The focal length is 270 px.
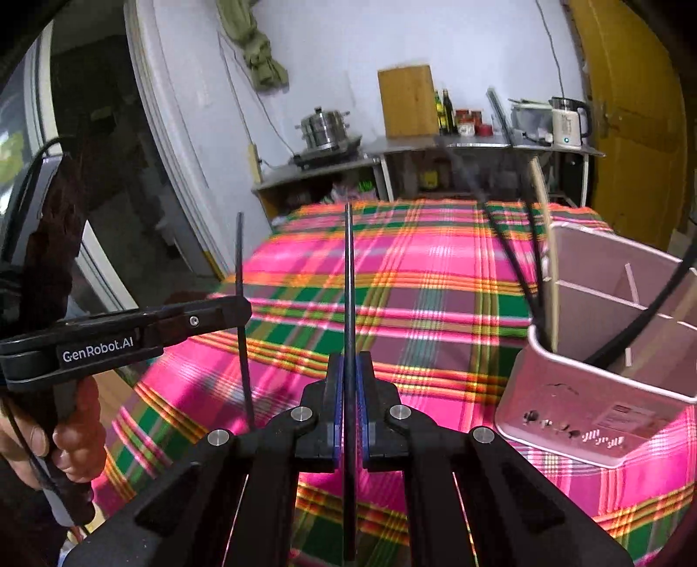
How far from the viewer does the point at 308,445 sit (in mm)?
67

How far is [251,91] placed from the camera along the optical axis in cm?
119.3

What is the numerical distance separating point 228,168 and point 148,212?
6.126 feet

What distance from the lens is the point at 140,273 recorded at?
2313 millimetres

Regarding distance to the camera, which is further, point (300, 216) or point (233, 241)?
point (233, 241)

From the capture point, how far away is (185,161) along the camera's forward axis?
99.4 cm

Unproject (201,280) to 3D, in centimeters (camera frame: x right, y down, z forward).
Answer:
(-119.9, -10.1, 200.9)

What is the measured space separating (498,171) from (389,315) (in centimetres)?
137.3

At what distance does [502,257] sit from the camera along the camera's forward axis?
0.33 meters

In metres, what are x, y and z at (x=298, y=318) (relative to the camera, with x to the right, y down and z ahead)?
(-0.062, 0.033, 0.347)

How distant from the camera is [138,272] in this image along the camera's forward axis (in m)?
2.29

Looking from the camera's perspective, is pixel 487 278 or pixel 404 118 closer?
pixel 487 278

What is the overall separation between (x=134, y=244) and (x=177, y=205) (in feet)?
4.37

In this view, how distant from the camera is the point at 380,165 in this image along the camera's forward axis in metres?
1.11

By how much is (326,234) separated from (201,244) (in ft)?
3.74

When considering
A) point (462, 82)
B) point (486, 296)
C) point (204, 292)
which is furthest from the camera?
point (204, 292)

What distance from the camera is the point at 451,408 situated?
201 millimetres

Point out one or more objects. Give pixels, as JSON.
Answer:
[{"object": "pink holder", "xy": [575, 406]}, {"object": "kettle", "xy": [566, 122]}]
